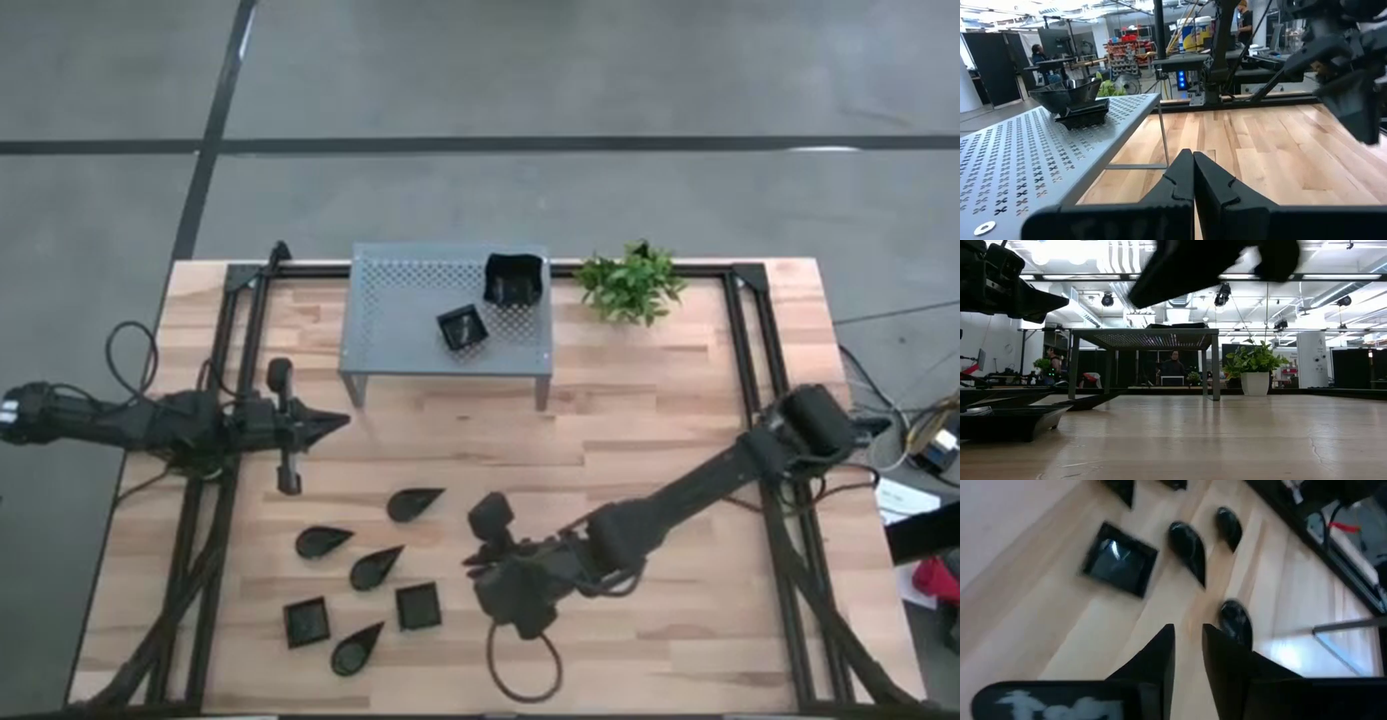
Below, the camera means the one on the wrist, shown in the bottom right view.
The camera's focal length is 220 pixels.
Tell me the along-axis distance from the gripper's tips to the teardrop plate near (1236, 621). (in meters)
0.144 m
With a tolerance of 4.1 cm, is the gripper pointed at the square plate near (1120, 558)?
no
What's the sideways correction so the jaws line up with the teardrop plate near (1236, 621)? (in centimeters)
right: 6.8 cm
